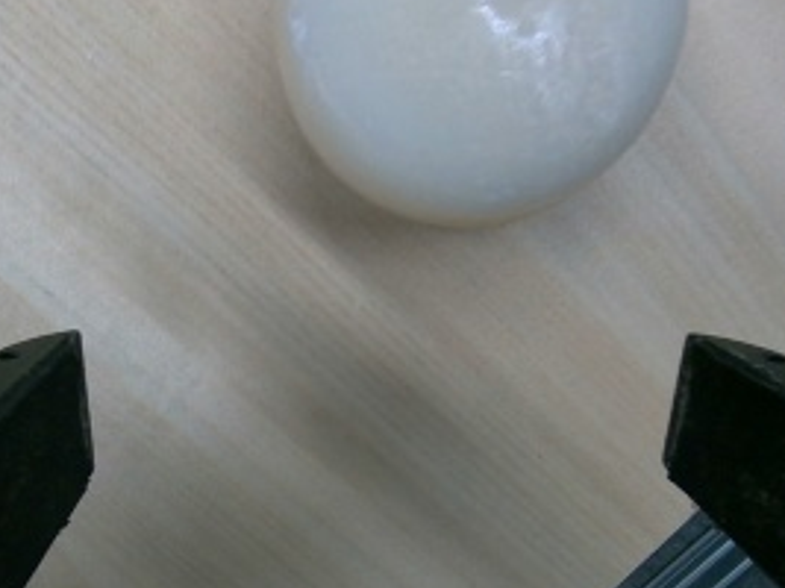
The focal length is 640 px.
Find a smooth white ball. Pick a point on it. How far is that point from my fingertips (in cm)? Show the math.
Where the fingertips would meet: at (372, 366), depth ≈ 11.2 cm
Smooth white ball: at (477, 74), depth ≈ 9.5 cm
Ahead = object depth - fingertip depth = 9.5 - 11.2 = -1.7 cm
Right of the fingertips ≈ 1.4 cm
Down from the fingertips ≈ -4.5 cm
Distance = √(ahead² + right² + down²) = √((-1.7)² + 1.4² + (-4.5)²) = 5.0 cm
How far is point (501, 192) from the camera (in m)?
0.103
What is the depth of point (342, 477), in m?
0.151
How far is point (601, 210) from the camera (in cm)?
13.9
